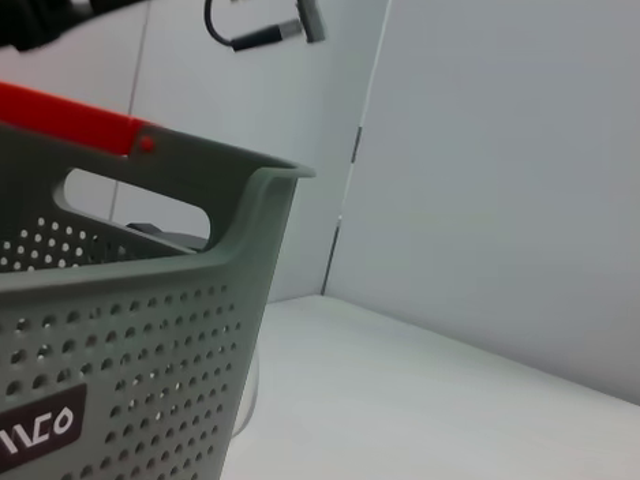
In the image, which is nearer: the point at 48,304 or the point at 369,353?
the point at 48,304

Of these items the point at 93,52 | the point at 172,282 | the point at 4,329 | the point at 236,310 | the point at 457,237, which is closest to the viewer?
the point at 4,329

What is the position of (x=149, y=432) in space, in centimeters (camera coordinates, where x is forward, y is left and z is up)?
(33.4, 6.8, -7.7)

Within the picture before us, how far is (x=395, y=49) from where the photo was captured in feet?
3.134

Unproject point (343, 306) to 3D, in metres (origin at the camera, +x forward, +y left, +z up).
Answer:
(0.972, -0.027, -0.078)

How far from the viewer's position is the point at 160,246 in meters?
0.468

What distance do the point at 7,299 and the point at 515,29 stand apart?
75.8cm

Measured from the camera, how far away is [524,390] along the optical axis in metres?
0.808

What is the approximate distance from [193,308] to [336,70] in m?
0.597

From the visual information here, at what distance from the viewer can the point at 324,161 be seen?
3.034 ft

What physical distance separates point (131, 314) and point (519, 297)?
2.217 ft

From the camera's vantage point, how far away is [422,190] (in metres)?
0.951

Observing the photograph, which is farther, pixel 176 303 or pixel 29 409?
pixel 176 303

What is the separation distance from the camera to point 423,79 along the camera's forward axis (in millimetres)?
943

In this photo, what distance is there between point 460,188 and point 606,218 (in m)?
0.157

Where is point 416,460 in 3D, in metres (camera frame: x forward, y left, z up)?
(0.588, -0.068, -0.155)

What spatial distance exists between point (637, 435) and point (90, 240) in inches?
20.61

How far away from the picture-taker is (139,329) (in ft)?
1.006

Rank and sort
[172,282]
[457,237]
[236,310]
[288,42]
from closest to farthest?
[172,282], [236,310], [288,42], [457,237]

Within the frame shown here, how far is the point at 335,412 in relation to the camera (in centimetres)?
64.1

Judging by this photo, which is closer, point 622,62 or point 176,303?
point 176,303

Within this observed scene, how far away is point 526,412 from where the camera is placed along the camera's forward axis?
29.28 inches

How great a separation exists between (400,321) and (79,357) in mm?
714
